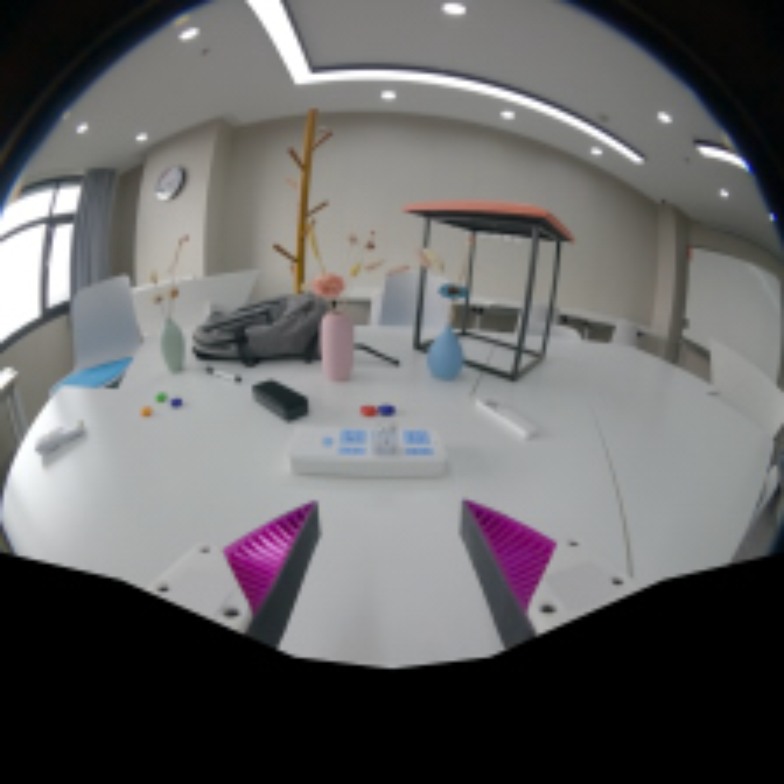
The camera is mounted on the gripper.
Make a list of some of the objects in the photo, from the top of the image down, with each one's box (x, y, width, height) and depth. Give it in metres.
- wooden coat rack: [273, 108, 59, 186], 1.011 m
- blue and white chair: [371, 270, 81, 59], 1.729 m
- gray backpack: [192, 294, 137, 74], 0.782 m
- pink vase: [318, 312, 36, 70], 0.656 m
- green vase: [161, 318, 25, 56], 0.666 m
- blue vase: [427, 326, 35, 56], 0.718 m
- black case: [252, 382, 56, 38], 0.524 m
- white power strip: [476, 399, 63, 39], 0.555 m
- white power strip: [290, 424, 158, 52], 0.397 m

